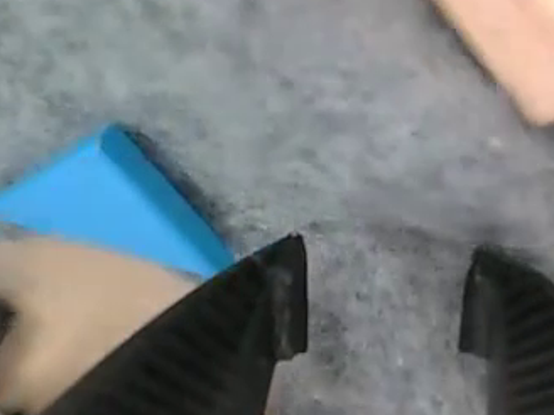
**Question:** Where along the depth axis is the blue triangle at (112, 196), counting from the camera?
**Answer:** 14.3 centimeters

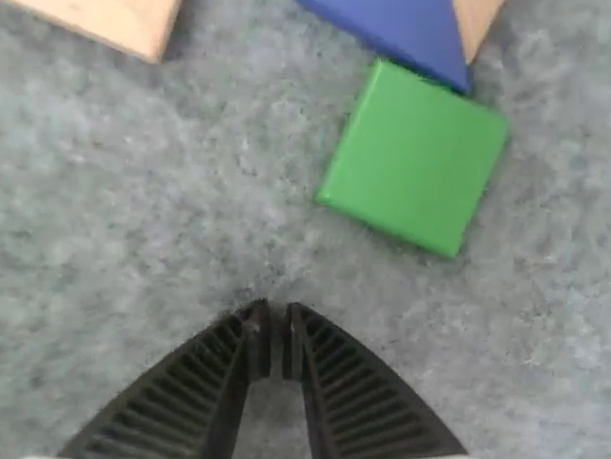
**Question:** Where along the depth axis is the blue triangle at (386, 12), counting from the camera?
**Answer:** 11.1 centimeters

